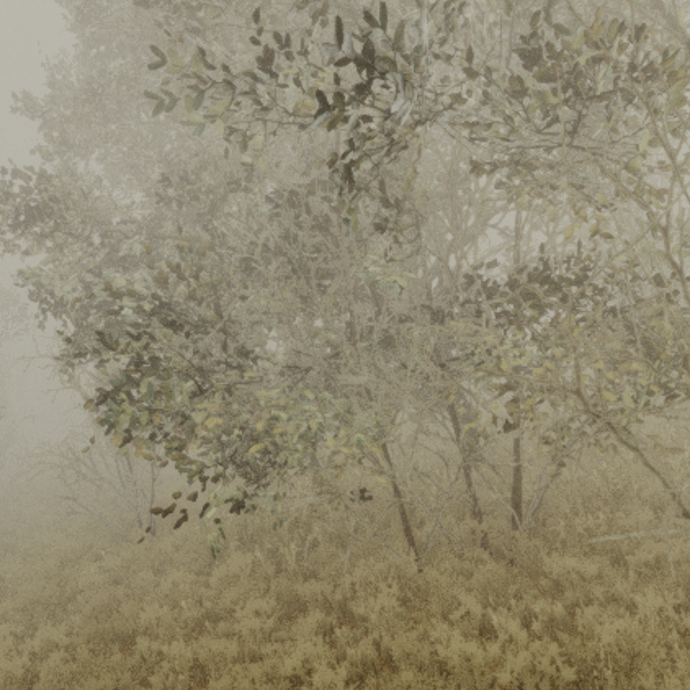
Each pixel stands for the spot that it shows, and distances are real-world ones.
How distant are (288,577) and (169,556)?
3.24 m

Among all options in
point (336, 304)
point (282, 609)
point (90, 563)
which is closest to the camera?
point (282, 609)

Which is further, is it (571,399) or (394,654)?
(571,399)

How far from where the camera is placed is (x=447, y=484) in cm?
1038

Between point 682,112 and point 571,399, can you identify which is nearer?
point 682,112

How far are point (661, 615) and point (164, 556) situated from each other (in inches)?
325

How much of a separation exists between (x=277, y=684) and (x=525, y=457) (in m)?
7.04

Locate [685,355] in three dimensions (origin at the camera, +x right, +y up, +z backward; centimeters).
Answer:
(251, -7, -395)

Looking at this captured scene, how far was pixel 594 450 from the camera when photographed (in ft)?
36.1

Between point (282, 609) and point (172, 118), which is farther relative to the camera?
point (172, 118)

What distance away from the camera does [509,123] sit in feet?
15.1

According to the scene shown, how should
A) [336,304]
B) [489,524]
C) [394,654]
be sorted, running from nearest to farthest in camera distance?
1. [394,654]
2. [489,524]
3. [336,304]

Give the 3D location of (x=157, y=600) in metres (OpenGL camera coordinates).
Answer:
(-3.04, -4.12, -8.41)

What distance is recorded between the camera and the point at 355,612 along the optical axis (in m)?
6.76

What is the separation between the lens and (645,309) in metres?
6.68

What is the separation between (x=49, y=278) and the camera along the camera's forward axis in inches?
356

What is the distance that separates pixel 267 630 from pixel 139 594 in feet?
11.2

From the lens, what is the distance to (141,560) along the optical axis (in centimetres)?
985

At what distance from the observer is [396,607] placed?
615 centimetres

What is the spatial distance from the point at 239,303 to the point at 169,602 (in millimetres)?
4949

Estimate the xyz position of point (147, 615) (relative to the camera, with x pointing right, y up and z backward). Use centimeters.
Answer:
(-281, -383, -740)

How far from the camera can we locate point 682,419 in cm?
1209

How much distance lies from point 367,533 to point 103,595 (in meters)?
4.31
